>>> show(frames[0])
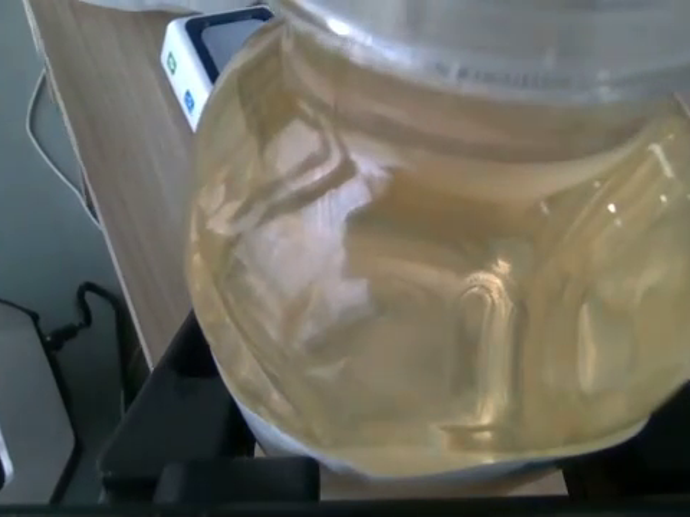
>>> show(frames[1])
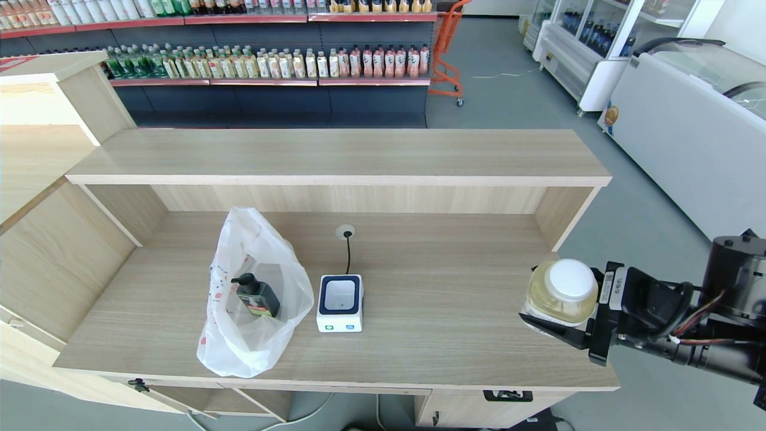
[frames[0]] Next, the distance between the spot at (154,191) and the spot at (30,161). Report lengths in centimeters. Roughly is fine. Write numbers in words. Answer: Eighty-eight centimetres.
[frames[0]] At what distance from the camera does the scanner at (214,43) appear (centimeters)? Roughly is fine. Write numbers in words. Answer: Forty-two centimetres.
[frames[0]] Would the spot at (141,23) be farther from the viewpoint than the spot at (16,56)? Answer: No.
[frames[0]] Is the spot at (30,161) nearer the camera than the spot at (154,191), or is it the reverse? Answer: The spot at (154,191).
